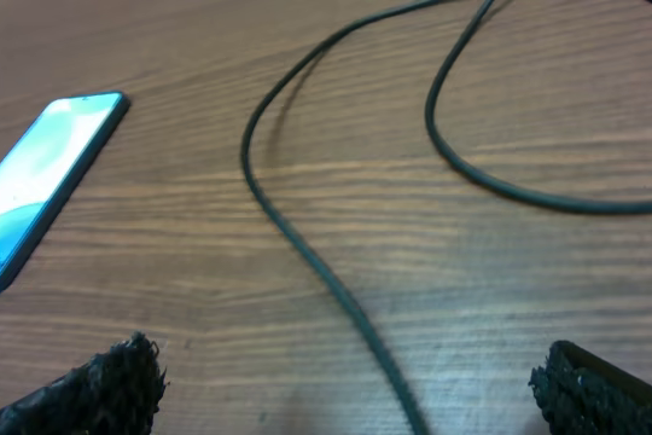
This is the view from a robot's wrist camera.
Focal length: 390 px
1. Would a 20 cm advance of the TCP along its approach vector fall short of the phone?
no
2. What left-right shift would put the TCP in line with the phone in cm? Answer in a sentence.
The arm's lateral step to align the jaws with the phone is 21.5 cm left.
